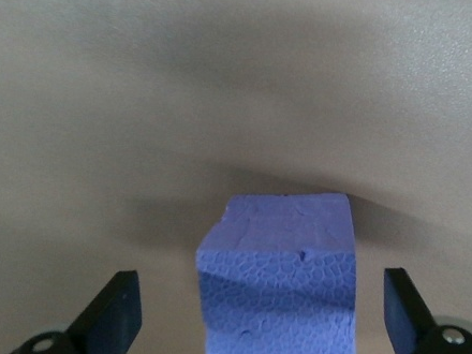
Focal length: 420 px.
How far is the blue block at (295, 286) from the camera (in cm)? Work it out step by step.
True size ~ 5.4 cm
Edge pixels: (200, 286), (354, 286)
Size in the image = 354 - 200 = 154 px
Distance = focal length * true size / size in the image = 420 * 5.4 / 154 = 14.7 cm
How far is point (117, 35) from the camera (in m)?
0.20
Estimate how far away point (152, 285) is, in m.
0.22
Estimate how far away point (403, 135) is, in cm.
19.0
